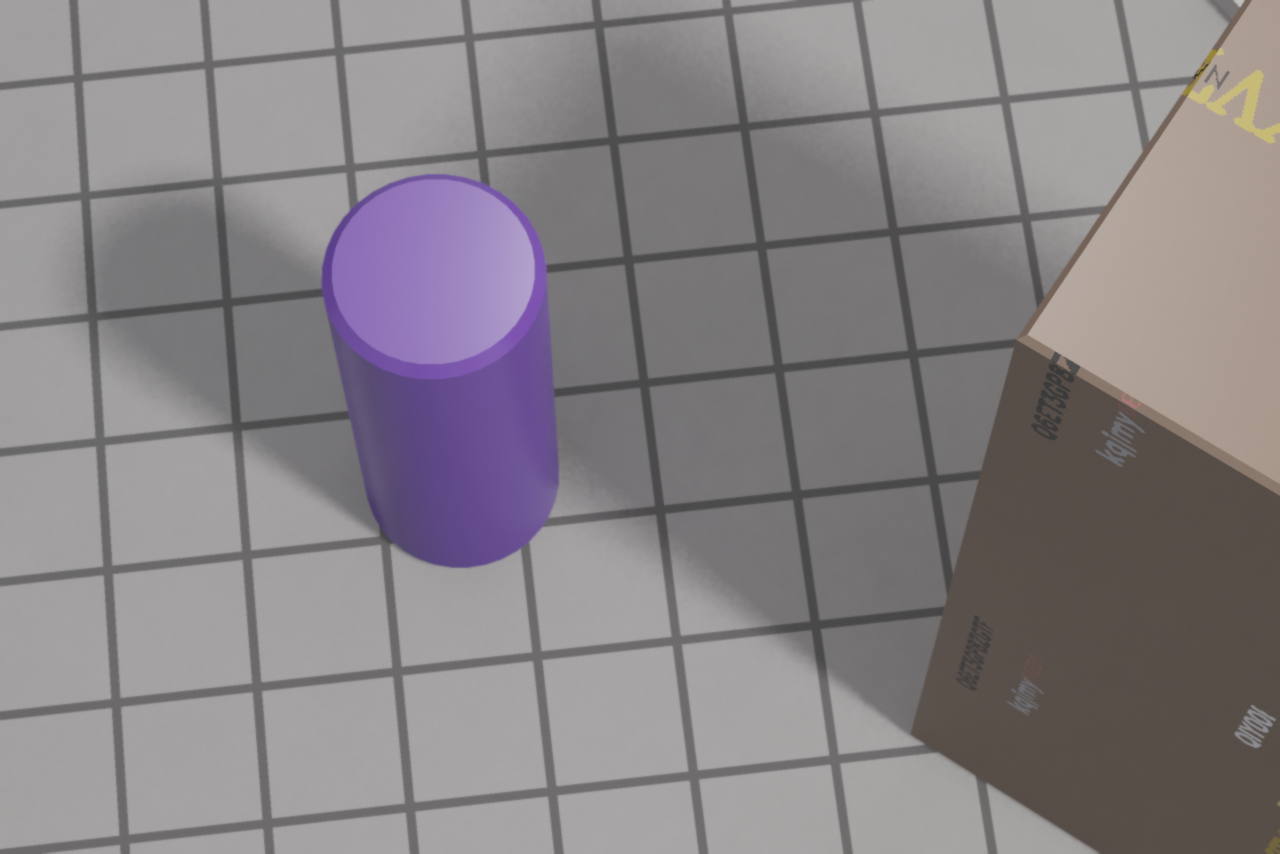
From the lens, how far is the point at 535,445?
47.1cm

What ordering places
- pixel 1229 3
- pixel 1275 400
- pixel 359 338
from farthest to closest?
1. pixel 1229 3
2. pixel 359 338
3. pixel 1275 400

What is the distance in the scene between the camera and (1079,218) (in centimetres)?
52.3

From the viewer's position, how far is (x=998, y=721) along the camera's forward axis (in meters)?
0.462

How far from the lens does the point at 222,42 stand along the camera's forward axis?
535 mm

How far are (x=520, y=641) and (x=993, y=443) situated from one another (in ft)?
0.441

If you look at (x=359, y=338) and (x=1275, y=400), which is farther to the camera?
(x=359, y=338)

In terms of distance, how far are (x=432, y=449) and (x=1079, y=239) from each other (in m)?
0.123

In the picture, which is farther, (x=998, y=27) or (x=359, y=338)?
(x=998, y=27)

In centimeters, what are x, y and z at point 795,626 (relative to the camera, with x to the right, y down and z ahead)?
(2.3, 3.0, 49.8)

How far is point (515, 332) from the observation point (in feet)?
1.418

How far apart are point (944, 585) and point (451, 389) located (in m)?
0.101

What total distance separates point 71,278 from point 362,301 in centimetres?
10.1

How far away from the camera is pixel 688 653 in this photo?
497 millimetres

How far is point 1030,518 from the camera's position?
39.2 centimetres

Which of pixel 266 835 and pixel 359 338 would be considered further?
pixel 266 835

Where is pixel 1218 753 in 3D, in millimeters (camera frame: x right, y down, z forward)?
(73, 41, 421)

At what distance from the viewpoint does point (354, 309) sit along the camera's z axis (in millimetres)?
433

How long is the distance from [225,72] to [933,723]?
0.515ft

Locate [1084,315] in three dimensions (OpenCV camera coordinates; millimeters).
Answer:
(47, -12, 353)

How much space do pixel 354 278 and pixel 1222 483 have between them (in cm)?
13.1

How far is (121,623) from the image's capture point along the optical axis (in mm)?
498

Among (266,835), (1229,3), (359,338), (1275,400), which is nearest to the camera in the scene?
(1275,400)
